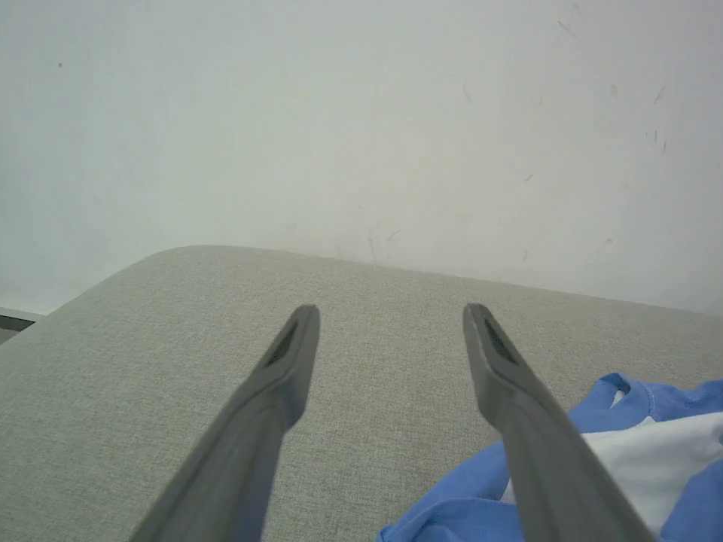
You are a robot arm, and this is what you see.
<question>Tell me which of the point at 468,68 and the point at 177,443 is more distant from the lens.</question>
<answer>The point at 468,68 is further away.</answer>
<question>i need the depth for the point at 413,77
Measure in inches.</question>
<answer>Depth: 20.4 inches.</answer>
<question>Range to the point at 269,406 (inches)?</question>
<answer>Maybe 3.0 inches.</answer>
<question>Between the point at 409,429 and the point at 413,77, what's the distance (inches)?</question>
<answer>I get 18.5 inches.</answer>
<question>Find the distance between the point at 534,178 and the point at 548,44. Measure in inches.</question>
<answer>Roughly 7.2 inches.</answer>
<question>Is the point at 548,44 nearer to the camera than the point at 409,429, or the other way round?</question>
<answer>Should be the point at 409,429.</answer>
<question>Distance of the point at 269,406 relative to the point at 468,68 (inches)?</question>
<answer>The distance is about 21.6 inches.</answer>
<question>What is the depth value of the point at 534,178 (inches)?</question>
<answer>About 21.5 inches.</answer>
